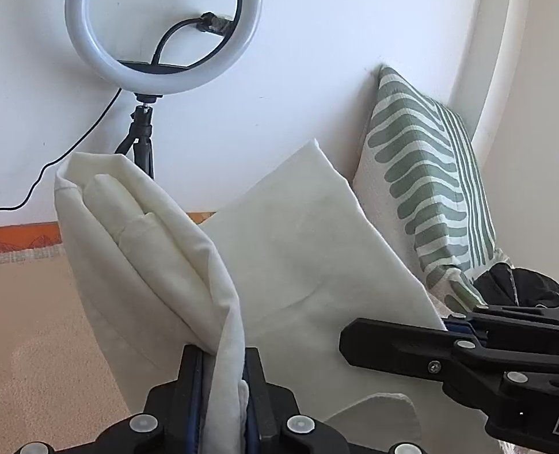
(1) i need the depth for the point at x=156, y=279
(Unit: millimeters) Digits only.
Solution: 107
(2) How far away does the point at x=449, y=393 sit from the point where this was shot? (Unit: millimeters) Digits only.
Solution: 101
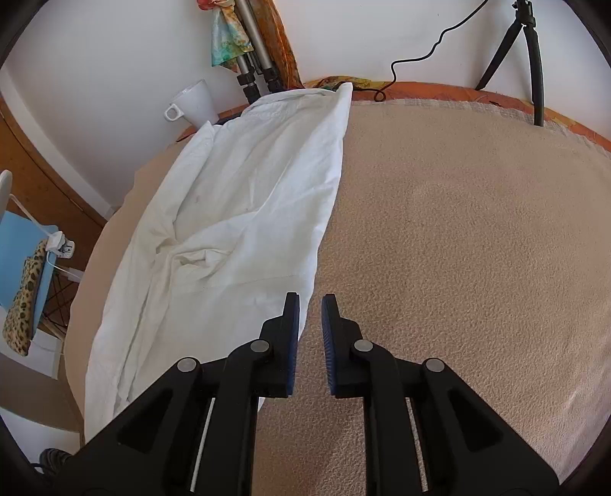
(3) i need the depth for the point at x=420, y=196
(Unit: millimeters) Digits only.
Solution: 170
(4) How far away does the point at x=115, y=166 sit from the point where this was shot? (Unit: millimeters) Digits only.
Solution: 752
